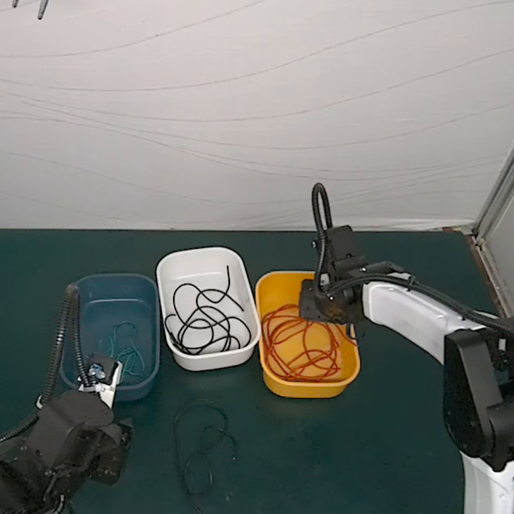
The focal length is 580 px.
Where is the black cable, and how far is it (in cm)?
(184, 450), 93.9 cm
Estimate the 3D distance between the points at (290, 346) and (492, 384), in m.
0.480
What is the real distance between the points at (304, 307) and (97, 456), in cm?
49.4
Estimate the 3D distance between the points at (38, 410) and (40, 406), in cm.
0.4
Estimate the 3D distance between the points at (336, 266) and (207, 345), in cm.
31.0
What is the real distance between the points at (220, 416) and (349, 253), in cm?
34.7
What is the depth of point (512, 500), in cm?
59.9
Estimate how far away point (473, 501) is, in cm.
62.6
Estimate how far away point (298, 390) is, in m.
0.987
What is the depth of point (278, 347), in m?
1.032
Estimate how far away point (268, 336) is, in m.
1.065
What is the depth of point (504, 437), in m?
0.561
